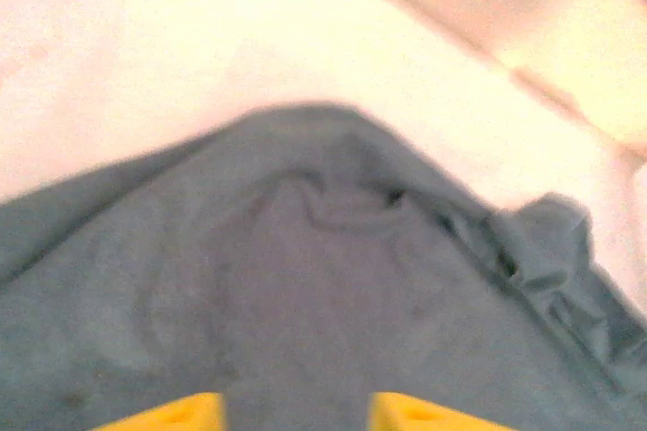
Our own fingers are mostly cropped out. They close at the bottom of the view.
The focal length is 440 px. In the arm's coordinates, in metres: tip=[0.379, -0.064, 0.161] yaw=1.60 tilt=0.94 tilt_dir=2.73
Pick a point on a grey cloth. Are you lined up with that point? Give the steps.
Grey cloth: at (283, 262)
Spot straight below the gripper: (148, 420)
Offset right in the picture ≈ 0.071 m
Offset up in the picture ≈ 0.090 m
Picture right, in the arm's axes = (cos(yaw), sin(yaw)) = (cos(1.60), sin(1.60)) = (-0.029, 1.000)
Picture up, in the arm's axes = (-sin(yaw), cos(yaw)) = (-1.000, -0.029)
Move = offset right * picture right + offset up * picture up = 0.071 * (-0.029, 1.000) + 0.090 * (-1.000, -0.029) = (-0.092, 0.068) m
New position = tip + move = (0.379, -0.064) + (-0.092, 0.068) = (0.287, 0.004) m
Distance to move = sqrt((-0.092)^2 + 0.068^2) = 0.114 m
Lined up (within 0.02 m)? 0.114 >= 0.02, so no
